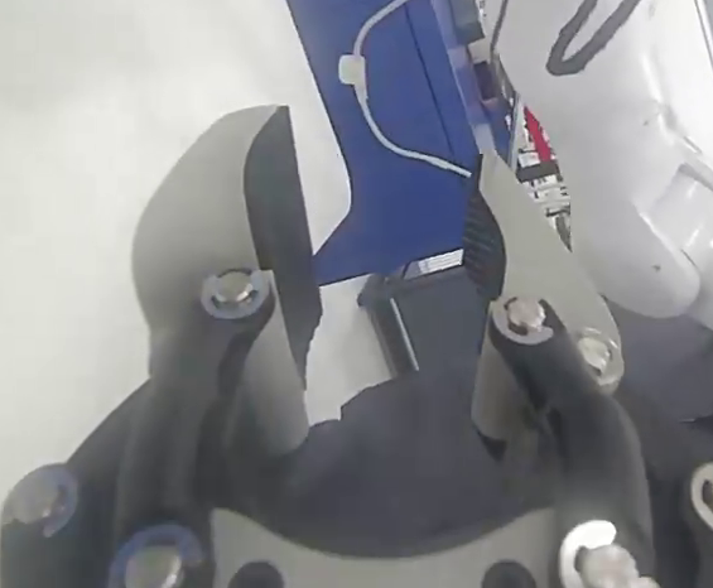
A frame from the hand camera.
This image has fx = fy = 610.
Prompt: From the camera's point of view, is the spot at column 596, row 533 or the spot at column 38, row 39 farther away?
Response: The spot at column 38, row 39 is the farther one.

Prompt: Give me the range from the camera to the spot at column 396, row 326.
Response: It's 258.9 cm away.

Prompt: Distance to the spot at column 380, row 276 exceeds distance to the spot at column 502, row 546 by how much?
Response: It's 251.7 cm deeper.

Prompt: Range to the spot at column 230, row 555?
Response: Somewhere near 6.9 cm.

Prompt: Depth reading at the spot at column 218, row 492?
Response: Close to 7.6 cm.

